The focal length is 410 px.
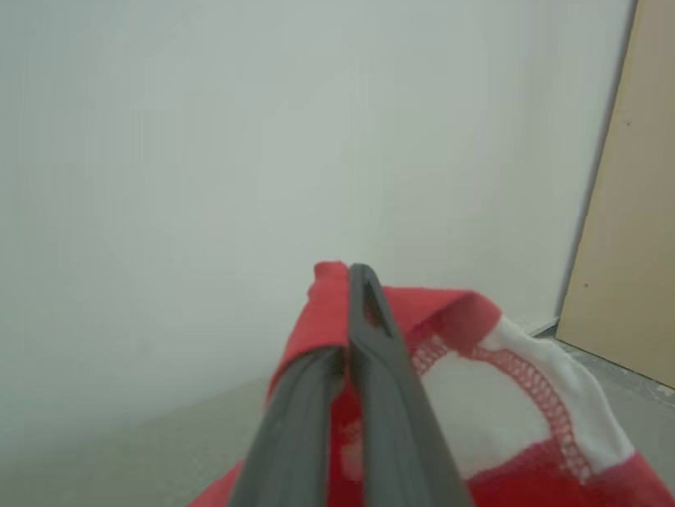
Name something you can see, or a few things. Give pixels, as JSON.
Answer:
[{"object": "red cloth", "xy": [472, 448]}]

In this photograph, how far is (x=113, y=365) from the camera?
46.7 cm

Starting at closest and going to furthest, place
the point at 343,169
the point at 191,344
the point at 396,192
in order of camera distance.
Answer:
the point at 191,344
the point at 343,169
the point at 396,192

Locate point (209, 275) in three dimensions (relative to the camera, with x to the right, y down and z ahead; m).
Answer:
(-0.169, 0.028, 0.523)

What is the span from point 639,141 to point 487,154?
1.553 ft

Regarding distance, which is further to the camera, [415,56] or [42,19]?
[415,56]

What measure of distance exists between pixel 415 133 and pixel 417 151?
0.101 ft

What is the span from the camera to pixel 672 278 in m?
0.954

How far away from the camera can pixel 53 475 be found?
30.0cm

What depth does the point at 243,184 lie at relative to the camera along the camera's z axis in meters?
0.527

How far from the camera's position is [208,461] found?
326 mm

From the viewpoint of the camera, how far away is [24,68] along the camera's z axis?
363 mm

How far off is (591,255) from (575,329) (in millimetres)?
223

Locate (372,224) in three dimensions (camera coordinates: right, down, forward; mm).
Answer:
(58, -49, 677)

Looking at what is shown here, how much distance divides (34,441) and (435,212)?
0.682 m

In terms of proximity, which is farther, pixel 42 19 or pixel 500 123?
pixel 500 123

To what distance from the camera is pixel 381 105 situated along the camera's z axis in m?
0.628

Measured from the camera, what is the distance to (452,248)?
0.813 metres
